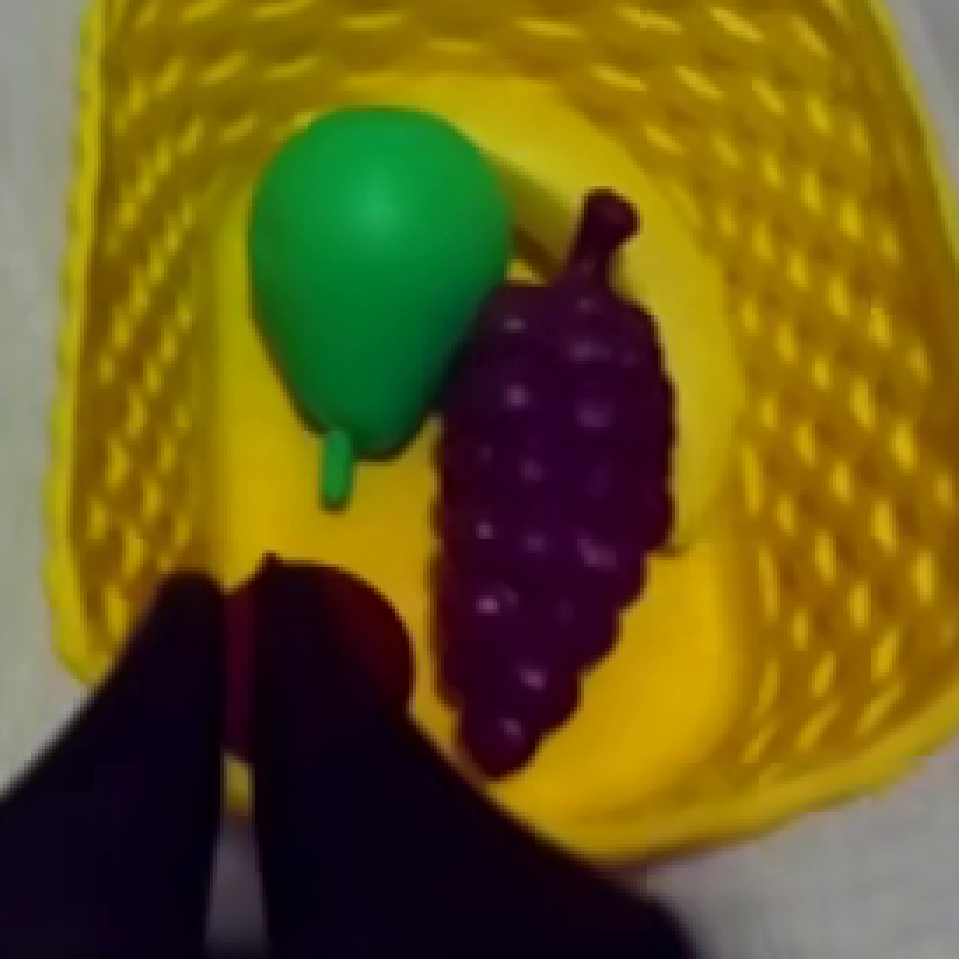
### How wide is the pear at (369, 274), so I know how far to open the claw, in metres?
0.055

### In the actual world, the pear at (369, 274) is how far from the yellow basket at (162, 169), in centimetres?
5.4

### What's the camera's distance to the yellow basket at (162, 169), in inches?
12.4

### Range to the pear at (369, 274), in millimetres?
306

